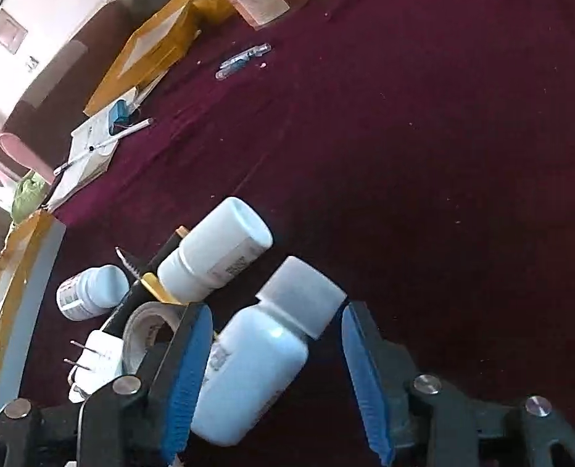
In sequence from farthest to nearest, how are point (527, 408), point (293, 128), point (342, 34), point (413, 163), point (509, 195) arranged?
point (342, 34), point (293, 128), point (413, 163), point (509, 195), point (527, 408)

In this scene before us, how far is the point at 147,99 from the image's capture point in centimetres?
49.0

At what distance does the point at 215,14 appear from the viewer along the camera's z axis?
1.624ft

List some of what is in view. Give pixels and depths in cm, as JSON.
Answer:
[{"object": "white bottle", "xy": [255, 377], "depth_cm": 13.1}]

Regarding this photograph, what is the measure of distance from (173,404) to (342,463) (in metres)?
0.077

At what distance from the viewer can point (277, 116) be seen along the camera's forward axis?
0.263m

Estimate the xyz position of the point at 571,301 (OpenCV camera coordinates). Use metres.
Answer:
(0.096, 0.024, 0.101)

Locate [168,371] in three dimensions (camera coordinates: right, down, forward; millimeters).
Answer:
(-29, 34, 86)

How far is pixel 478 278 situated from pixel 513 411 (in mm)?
67

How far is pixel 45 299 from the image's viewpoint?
359 mm

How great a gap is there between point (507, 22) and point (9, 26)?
284.0 cm

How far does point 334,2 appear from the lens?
12.31 inches

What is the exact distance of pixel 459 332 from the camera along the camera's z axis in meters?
0.122

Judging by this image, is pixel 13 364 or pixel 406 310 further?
pixel 13 364

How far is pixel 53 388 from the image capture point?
25.9cm

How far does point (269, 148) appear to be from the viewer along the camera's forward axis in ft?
0.812

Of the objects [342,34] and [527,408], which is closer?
[527,408]

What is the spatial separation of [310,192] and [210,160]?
0.115 meters
